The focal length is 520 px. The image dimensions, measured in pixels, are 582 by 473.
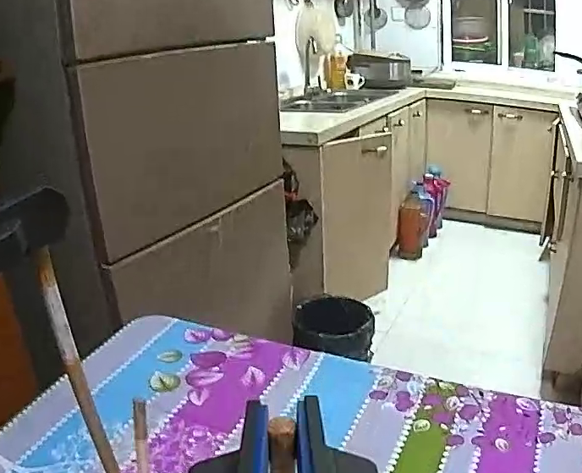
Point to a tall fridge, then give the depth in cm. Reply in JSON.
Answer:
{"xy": [162, 30], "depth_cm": 86.2}

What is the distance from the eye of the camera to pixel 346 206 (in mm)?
1824

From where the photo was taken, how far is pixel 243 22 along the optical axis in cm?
105.2

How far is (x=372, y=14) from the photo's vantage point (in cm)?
315.8

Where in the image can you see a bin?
[333, 327]

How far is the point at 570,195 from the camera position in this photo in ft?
4.807

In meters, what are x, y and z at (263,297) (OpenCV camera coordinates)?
(-0.069, 0.152, 1.296)

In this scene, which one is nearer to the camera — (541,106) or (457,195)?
(541,106)

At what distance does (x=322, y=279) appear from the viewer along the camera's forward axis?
183.8 centimetres

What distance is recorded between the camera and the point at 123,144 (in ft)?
2.751

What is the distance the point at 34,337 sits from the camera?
104.2 centimetres

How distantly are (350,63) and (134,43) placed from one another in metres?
2.180

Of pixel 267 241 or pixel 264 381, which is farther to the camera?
pixel 267 241

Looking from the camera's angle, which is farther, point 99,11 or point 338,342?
point 338,342

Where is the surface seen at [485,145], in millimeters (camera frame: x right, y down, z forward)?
(1088, -532, 2762)

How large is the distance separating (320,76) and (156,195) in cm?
205.0

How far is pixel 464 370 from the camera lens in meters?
1.716

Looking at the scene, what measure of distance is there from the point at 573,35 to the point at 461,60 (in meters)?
0.779

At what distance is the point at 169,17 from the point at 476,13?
9.123ft
